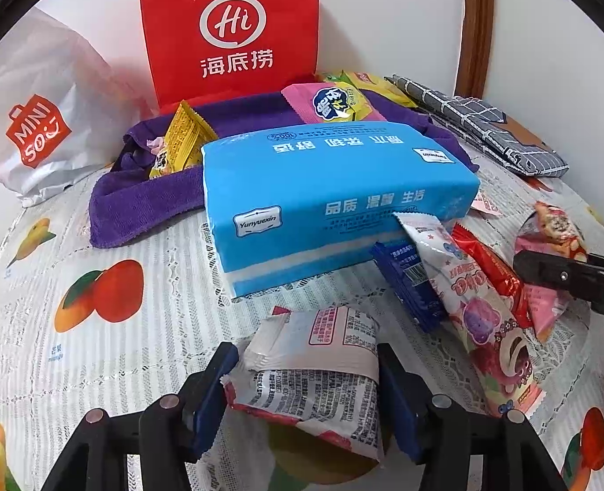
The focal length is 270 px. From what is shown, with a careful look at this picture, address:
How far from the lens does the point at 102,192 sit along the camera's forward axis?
0.167 meters

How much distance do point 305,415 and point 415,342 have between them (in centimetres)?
7.2

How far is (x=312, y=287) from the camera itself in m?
0.147

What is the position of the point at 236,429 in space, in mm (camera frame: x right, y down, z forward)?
(-28, 76, 92)

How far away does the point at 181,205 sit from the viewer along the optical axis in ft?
0.594

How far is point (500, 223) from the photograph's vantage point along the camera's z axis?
19.6cm

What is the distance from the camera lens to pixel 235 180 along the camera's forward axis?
0.119 metres

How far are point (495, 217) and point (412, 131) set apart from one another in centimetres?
11.5

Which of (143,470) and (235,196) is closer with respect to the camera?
(143,470)

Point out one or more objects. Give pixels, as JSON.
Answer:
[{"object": "fruit-printed lace tablecloth", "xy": [102, 291]}]

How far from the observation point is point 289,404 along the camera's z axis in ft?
0.268

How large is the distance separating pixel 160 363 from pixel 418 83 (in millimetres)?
519

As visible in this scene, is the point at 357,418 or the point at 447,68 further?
the point at 447,68

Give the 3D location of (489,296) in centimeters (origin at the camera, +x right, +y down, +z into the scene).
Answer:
(8.6, 2.1, 10.1)

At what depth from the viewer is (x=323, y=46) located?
0.414 m

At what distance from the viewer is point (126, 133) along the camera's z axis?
10.41 inches

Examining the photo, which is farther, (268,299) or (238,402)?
(268,299)

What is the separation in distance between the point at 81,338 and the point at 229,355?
0.364 ft
